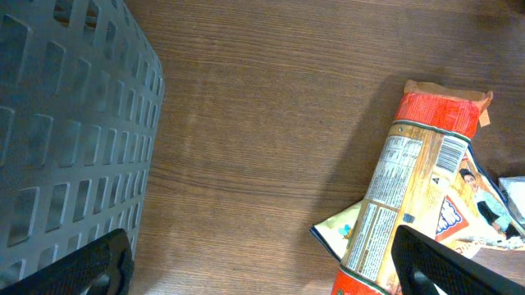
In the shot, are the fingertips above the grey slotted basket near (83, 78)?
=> no
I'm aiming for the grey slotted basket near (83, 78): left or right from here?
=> left
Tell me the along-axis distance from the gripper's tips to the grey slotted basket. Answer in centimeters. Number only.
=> 10.8
